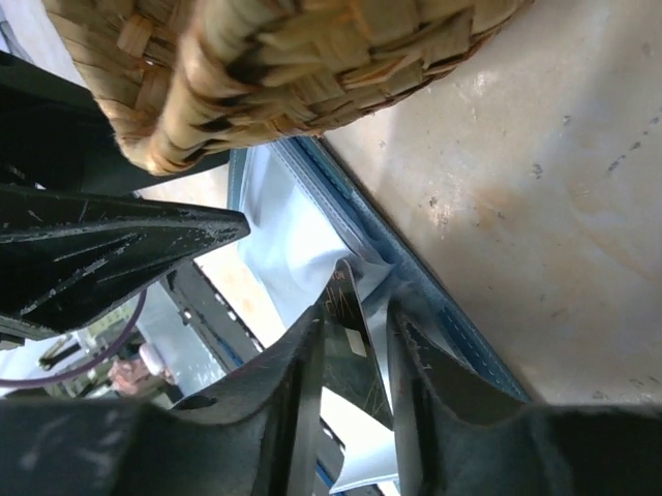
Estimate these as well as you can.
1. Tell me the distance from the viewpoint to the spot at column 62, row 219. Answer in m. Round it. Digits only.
0.14
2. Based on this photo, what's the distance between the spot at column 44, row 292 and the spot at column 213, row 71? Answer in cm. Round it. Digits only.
14
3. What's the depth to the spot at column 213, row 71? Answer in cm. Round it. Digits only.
5
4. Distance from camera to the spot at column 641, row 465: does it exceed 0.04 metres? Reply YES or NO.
NO
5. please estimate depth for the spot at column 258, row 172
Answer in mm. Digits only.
169
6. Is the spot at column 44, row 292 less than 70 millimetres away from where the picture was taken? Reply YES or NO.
NO
